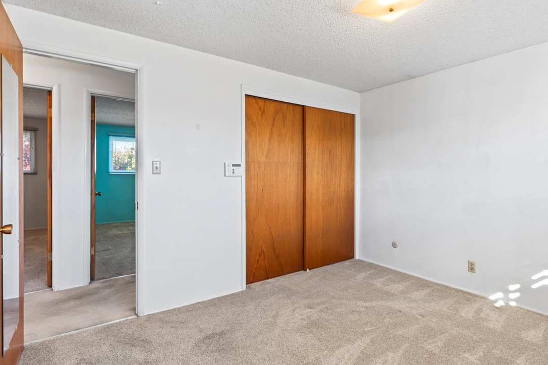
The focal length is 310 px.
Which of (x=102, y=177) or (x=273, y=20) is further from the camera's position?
(x=102, y=177)

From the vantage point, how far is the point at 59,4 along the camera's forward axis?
1948 millimetres

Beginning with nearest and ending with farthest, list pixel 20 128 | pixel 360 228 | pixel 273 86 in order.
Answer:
pixel 20 128
pixel 273 86
pixel 360 228

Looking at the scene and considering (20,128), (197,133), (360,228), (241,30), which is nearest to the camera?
(20,128)

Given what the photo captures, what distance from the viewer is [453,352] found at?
197 cm

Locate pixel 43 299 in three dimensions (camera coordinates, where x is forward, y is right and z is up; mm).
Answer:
(2758, -2060, -1040)

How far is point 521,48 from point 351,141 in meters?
1.90

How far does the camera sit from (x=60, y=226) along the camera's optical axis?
296 centimetres

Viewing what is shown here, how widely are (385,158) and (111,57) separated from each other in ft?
9.96

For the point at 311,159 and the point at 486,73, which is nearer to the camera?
the point at 486,73

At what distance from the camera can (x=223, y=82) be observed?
285cm

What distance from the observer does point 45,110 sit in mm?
5589

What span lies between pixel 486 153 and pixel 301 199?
1.86m

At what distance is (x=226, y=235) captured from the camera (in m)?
2.91

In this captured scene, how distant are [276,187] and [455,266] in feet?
6.46

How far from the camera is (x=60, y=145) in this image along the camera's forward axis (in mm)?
2966

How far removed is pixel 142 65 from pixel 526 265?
11.8ft

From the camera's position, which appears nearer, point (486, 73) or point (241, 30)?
point (241, 30)

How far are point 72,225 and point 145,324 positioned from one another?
4.61 ft

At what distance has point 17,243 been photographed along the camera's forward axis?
6.04 ft

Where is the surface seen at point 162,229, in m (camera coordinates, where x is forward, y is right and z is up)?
(2.53, -0.92, -0.38)

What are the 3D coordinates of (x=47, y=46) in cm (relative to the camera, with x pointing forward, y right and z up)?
(207, -155, 93)

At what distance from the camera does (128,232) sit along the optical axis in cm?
587
